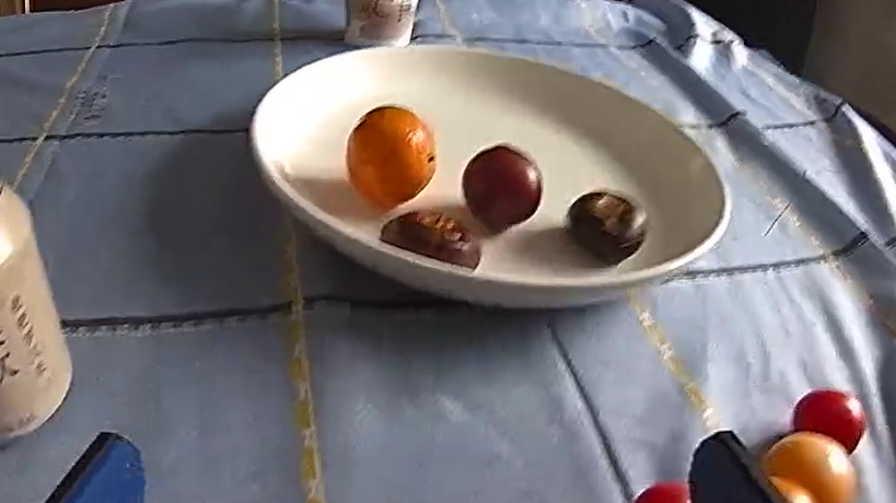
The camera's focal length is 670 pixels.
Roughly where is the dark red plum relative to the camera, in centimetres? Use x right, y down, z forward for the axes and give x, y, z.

(4.0, -3.2, 30.7)

